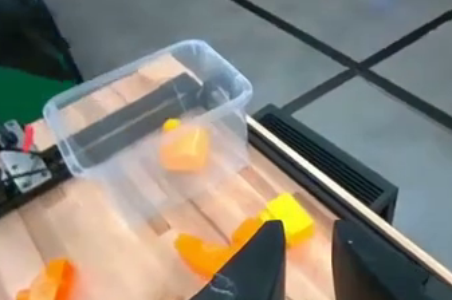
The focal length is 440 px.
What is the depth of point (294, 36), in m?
2.478
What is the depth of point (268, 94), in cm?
215.5
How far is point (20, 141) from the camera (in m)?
0.746
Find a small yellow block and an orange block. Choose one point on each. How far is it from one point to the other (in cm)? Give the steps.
Small yellow block: pixel (291, 206), depth ≈ 59.5 cm
Orange block: pixel (43, 299), depth ≈ 53.5 cm
Gap in the image plane ≈ 32.7 cm
Depth gap = 59.5 − 53.5 = 6.0 cm
Total distance = √(gap in the image plane² + depth gap²) = √(32.7² + 6.0²) = 33.2 cm
